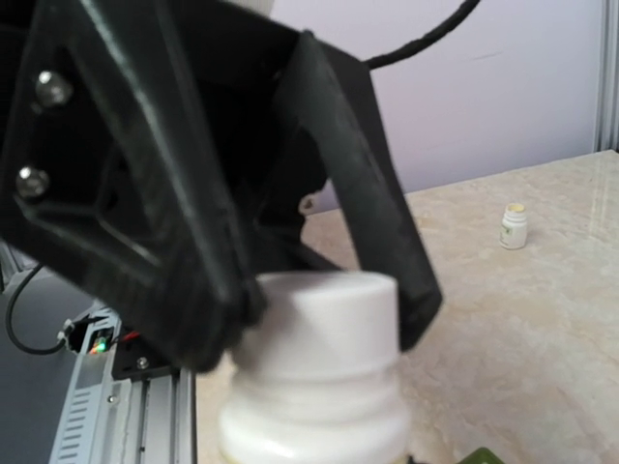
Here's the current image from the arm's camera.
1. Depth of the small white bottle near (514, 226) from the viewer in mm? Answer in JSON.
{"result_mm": 542}
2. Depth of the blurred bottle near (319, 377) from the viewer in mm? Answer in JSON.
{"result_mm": 71}
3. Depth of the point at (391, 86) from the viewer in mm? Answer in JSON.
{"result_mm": 705}
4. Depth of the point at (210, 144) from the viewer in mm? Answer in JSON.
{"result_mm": 73}
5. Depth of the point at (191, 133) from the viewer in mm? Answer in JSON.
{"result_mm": 72}
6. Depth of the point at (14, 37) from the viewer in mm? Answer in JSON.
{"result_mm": 101}
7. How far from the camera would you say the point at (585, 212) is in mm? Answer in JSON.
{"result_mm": 600}
